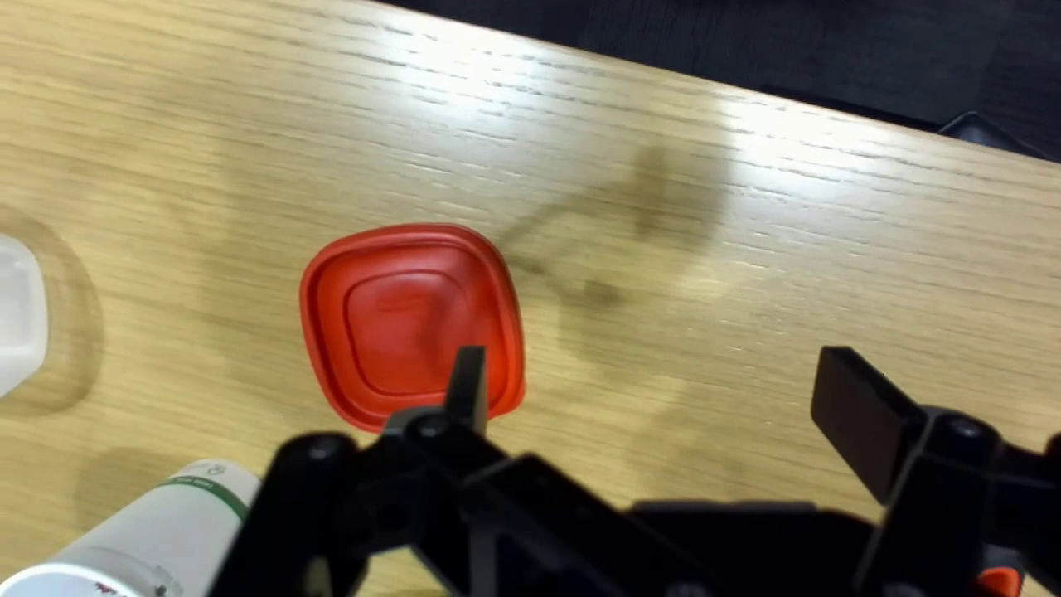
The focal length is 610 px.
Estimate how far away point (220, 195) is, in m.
0.32
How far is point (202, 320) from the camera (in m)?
0.34
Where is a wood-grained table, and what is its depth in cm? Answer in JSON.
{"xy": [207, 167], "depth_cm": 31.2}
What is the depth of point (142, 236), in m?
0.33
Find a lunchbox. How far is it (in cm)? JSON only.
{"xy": [16, 315], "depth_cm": 31.3}
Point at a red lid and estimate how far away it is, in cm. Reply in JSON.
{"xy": [403, 323], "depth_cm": 32.4}
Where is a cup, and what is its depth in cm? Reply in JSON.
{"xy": [157, 530], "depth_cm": 29.0}
